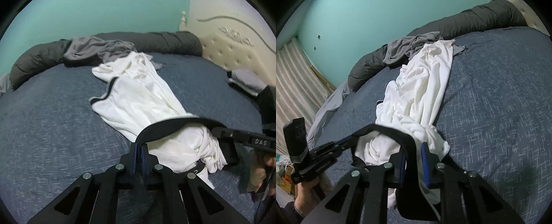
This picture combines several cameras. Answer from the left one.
Operator: How far is the white garment at (138, 96) from where the picture was taken?
Robot: 22.4 centimetres
Operator: Give me the range from the camera to pixel (158, 107).
Robot: 21.1 centimetres
Operator: i need the depth for the bed at (51, 121)
Robot: 19.8 centimetres
Operator: Which is the more faraway one, pixel (189, 77) or pixel (195, 122)?
Robot: pixel (189, 77)
Operator: What is the distance between the camera and pixel (94, 100)?
Robot: 23.2 centimetres
Operator: Depth check: which is nearer the camera, pixel (97, 93) or pixel (81, 37)?
Robot: pixel (97, 93)
